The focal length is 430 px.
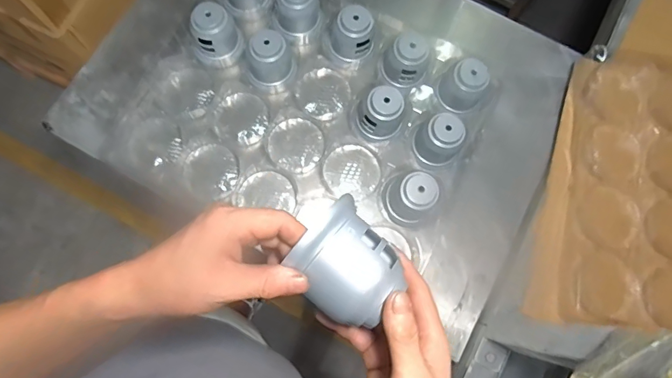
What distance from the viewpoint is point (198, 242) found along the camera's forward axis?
10.89 inches

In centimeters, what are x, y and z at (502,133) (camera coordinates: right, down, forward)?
(31.0, -10.4, 81.1)

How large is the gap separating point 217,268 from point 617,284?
66.0cm

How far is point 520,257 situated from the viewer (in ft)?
2.29

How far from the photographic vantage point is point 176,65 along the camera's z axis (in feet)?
2.52

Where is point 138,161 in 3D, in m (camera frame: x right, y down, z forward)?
(-0.353, -0.049, 0.752)

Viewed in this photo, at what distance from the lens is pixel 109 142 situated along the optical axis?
0.72 metres

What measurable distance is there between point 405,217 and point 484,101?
24.8cm

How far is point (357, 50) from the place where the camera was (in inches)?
29.92

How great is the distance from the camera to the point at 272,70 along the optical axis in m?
0.73

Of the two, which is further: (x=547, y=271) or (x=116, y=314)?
(x=547, y=271)

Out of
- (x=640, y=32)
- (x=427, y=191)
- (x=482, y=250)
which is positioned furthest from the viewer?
(x=640, y=32)

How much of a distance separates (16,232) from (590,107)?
5.517 feet

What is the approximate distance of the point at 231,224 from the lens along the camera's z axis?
11.21 inches

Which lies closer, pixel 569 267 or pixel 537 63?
pixel 569 267

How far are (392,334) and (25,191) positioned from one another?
1.53 m

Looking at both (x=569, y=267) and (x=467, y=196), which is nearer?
(x=569, y=267)

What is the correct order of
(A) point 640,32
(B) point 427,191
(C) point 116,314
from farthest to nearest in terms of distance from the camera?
(A) point 640,32
(B) point 427,191
(C) point 116,314

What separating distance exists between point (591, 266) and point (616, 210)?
0.338 ft

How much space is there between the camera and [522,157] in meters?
0.79

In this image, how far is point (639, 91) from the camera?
75.6 cm

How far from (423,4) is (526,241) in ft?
1.56

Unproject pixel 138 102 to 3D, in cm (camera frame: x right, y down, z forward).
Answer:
(-35.5, -15.6, 75.8)
